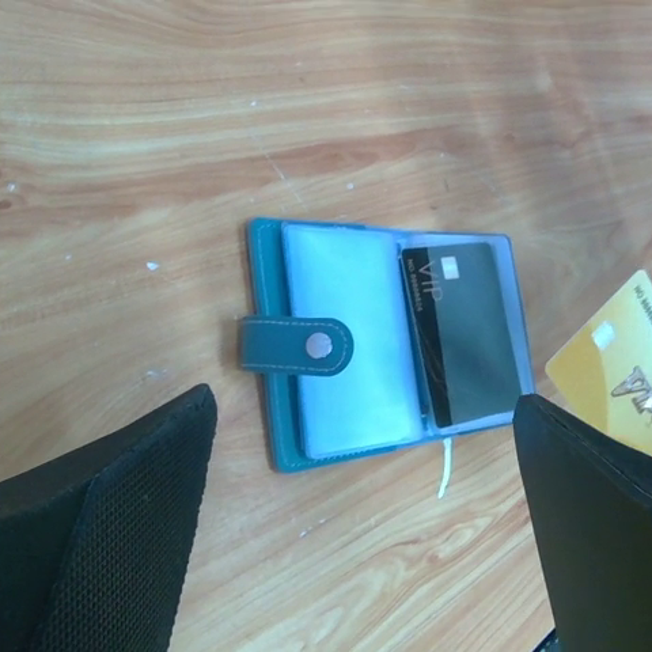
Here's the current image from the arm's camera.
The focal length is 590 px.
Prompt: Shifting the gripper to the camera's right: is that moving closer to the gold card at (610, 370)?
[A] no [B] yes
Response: B

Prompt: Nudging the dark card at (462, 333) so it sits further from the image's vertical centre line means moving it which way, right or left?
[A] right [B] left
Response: A

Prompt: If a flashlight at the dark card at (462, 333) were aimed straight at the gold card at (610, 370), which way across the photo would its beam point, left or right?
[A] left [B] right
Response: B

